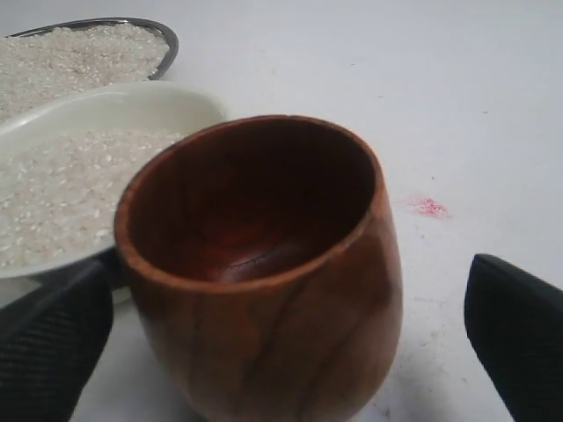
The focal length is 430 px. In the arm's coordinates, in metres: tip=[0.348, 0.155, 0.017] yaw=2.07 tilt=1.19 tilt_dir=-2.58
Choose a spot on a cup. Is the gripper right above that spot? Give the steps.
Cup: pixel (265, 290)
Going straight down, the gripper lands at: (299, 383)
Offset right in the picture ≈ -0.001 m
Offset up in the picture ≈ -0.016 m (measured in the arm's xy plane; from this camera angle, the point appears above the landing spot)
Picture right, in the arm's axes = (cos(yaw), sin(yaw)) = (cos(2.07), sin(2.07)) = (-0.479, 0.878)
Picture up, in the arm's axes = (-sin(yaw), cos(yaw)) = (-0.878, -0.479)
Move = offset right × picture right + offset up × picture up = -0.001 × (-0.479, 0.878) + (-0.016) × (-0.878, -0.479) = (0.015, 0.007) m
Goal = tip + move = (0.348, 0.155) + (0.015, 0.007) = (0.363, 0.162) m
Length of the move = √(0.015² + 0.007²) = 0.017 m
Lined up (within 0.02 m)? 0.017 < 0.02, so yes
